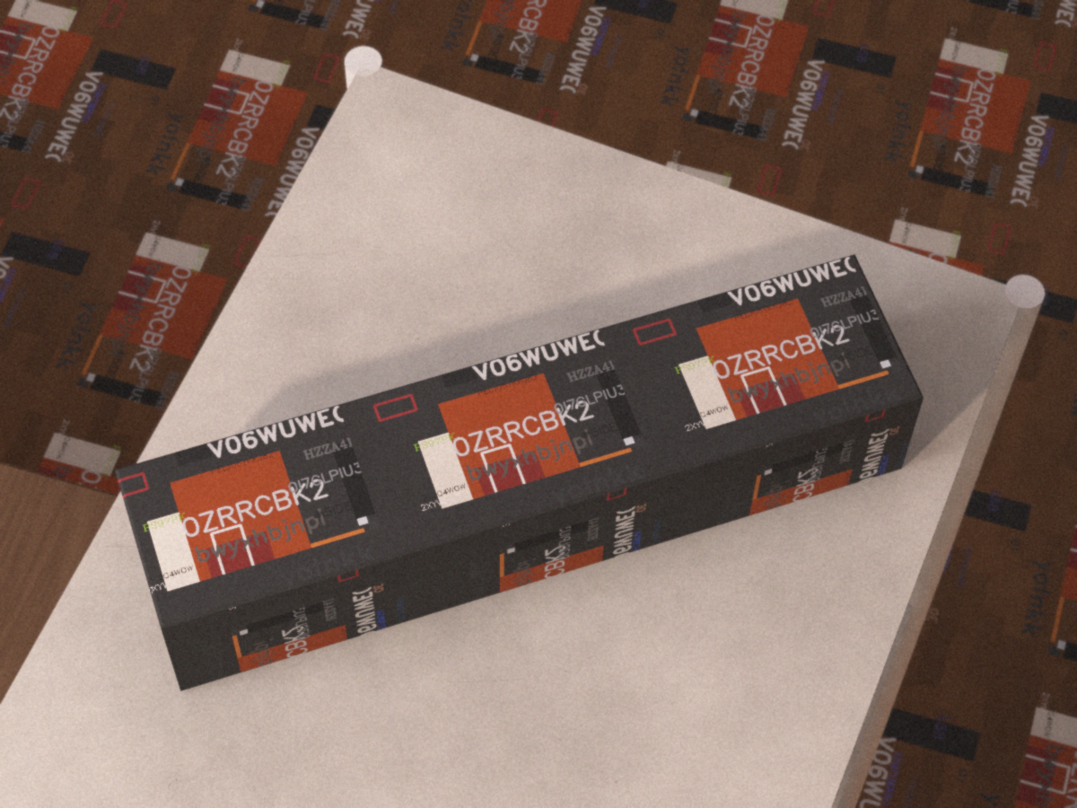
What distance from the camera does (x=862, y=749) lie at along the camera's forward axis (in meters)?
0.953

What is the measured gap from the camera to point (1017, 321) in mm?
665

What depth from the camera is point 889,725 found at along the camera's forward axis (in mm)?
1735

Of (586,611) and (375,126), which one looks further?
(375,126)

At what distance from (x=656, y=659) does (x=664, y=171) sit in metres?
0.149

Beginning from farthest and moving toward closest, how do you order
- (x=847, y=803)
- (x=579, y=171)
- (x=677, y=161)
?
(x=677, y=161)
(x=847, y=803)
(x=579, y=171)

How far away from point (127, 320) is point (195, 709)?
132.3 centimetres

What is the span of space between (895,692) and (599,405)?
346 mm

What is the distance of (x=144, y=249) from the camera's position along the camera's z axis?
1925 mm

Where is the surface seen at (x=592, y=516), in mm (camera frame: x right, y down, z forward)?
(13, 28, 594)

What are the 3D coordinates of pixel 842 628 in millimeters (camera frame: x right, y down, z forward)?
(77, 57, 612)

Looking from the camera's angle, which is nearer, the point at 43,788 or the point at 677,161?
the point at 43,788

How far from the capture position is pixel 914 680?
1.752 m

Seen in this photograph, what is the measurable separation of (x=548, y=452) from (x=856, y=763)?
419mm

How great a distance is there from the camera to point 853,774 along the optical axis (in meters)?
0.979

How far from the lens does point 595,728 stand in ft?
1.963

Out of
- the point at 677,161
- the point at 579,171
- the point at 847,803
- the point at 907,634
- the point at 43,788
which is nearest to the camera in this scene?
the point at 43,788

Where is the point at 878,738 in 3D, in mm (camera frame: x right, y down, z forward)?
(133, 131, 945)

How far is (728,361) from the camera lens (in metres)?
0.603

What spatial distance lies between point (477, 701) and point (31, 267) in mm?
1382

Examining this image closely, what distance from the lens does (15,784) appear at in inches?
23.22

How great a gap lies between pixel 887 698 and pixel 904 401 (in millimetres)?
330

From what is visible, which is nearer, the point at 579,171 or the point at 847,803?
the point at 579,171
